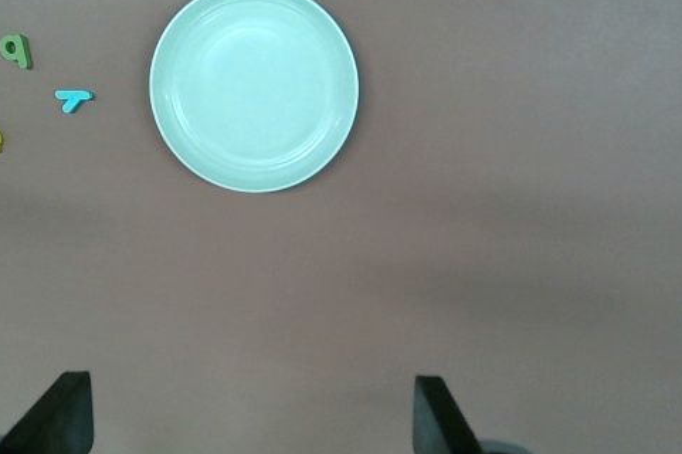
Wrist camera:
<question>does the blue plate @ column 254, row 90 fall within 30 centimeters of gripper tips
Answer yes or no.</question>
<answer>No.</answer>
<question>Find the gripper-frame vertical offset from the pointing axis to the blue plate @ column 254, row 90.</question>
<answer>Up by 11.1 centimeters.</answer>
